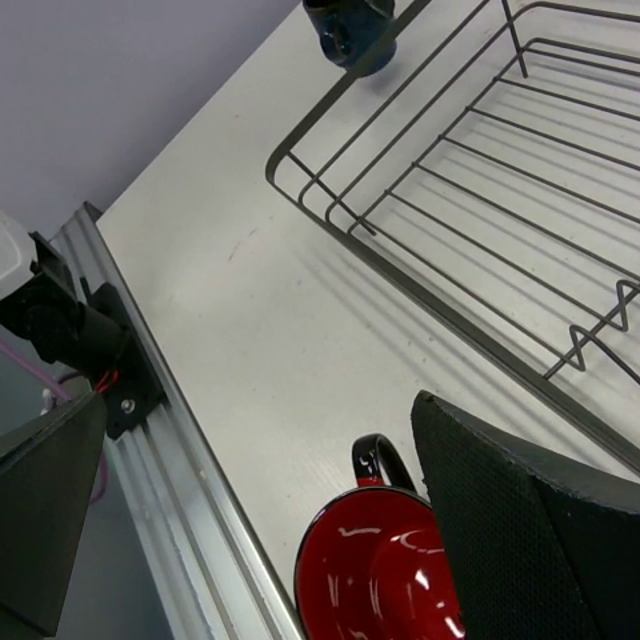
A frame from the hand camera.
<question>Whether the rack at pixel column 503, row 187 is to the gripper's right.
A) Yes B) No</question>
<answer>A</answer>
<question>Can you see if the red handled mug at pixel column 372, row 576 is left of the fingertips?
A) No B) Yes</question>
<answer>A</answer>
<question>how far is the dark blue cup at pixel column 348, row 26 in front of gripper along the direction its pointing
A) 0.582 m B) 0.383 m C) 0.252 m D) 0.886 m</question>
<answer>B</answer>
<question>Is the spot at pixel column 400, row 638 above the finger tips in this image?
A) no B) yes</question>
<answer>A</answer>
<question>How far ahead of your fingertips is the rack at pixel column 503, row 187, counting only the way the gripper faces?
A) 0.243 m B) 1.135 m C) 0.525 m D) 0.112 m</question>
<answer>A</answer>
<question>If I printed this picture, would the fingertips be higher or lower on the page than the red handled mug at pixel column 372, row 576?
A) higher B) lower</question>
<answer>A</answer>
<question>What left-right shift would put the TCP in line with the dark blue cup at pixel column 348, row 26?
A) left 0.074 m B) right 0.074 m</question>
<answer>B</answer>
